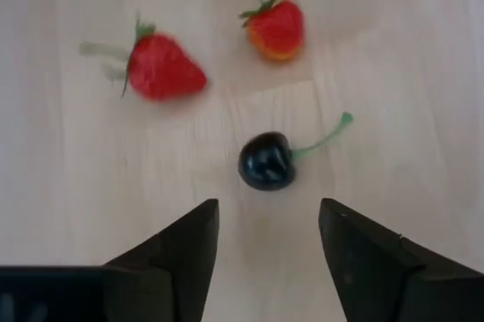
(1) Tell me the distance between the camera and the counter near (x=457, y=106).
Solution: About 127 mm
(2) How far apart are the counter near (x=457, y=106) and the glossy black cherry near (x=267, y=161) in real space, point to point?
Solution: About 88 mm
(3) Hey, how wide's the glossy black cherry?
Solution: About 25 mm
